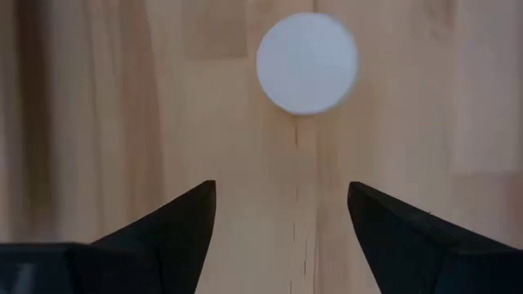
Sideways and up-down adjustment to point the claw at the white cap located at 308,63? (Unit: cm) Say it as you would aloud. right by one centimetre, then up by five centimetres
Along the line the hand is pointing, how far ahead of the fingertips does the white cap located at 308,63 lie? (Unit: cm) Say it as you would aloud. two centimetres
